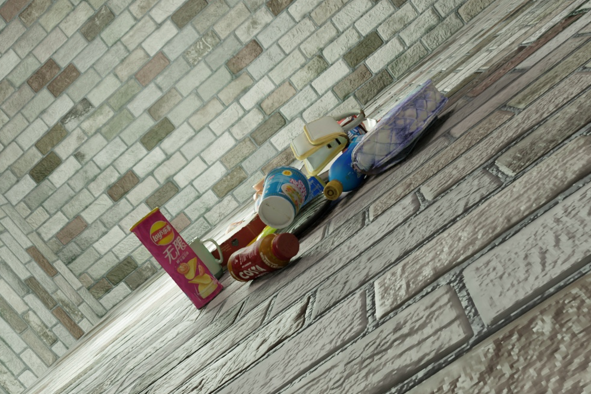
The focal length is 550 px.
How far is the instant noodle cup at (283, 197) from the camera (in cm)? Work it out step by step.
Opposite edges: (300, 170), (262, 221)
Real size across the view ≈ 12.4 cm
Size in the image = √((300 - 262)² + (221 - 170)²) = 64 px
Depth = focal length · real size / size in the image = 550 · 12.4 / 64 = 106.6 cm
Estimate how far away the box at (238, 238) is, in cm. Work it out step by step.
Opposite edges: (257, 214), (215, 258)
Real size across the view ≈ 14.6 cm
Size in the image = √((257 - 215)² + (258 - 214)²) = 61 px
Depth = focal length · real size / size in the image = 550 · 14.6 / 61 = 131.6 cm
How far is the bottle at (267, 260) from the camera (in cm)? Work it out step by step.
Opposite edges: (229, 273), (297, 239)
Real size across the view ≈ 12.4 cm
Size in the image = √((297 - 229)² + (273 - 239)²) = 76 px
Depth = focal length · real size / size in the image = 550 · 12.4 / 76 = 89.7 cm
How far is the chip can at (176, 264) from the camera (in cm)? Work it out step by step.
Opposite edges: (143, 217), (212, 299)
Real size across the view ≈ 21.4 cm
Size in the image = √((212 - 143)² + (299 - 217)²) = 107 px
Depth = focal length · real size / size in the image = 550 · 21.4 / 107 = 110.0 cm
